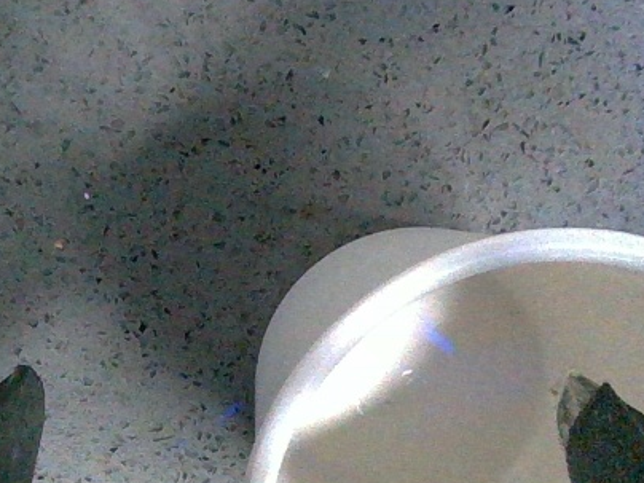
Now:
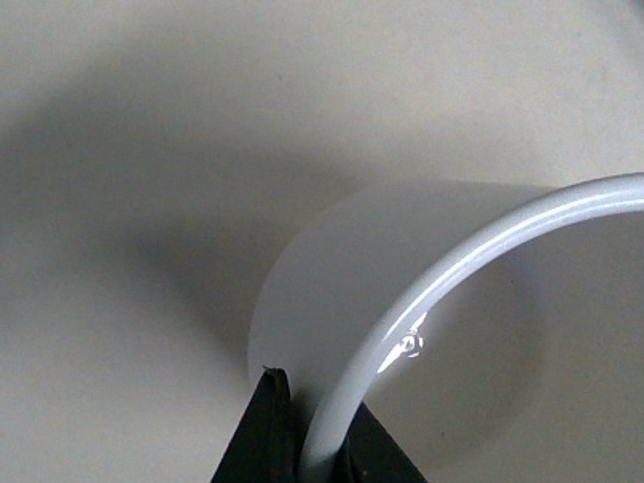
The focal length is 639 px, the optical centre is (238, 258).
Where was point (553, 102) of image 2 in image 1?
out of view
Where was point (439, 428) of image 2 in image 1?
out of view
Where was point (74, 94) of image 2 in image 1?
out of view
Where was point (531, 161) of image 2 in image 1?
out of view
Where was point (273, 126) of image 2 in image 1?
out of view
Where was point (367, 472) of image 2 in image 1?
on the gripper
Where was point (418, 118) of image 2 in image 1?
out of view
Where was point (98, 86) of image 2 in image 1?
out of view
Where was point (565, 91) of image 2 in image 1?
out of view
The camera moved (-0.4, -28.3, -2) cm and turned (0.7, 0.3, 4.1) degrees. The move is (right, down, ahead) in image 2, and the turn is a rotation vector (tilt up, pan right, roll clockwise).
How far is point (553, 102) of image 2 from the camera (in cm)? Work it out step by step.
In image 1: out of view, so can't triangulate
Depth ~ 19.3 cm
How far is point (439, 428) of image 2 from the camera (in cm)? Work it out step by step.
In image 1: out of view, so can't triangulate
Depth ~ 18.0 cm
